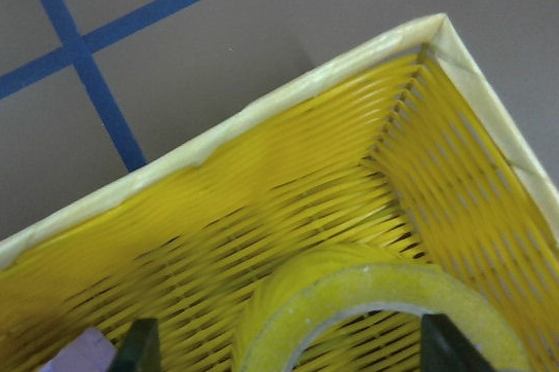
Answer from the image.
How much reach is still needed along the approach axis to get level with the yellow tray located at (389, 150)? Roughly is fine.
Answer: approx. 6 cm
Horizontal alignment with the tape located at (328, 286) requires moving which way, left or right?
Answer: right
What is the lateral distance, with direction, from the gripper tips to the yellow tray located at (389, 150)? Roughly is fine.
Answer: right 5 cm
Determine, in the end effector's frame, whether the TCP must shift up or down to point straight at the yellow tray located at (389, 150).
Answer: up
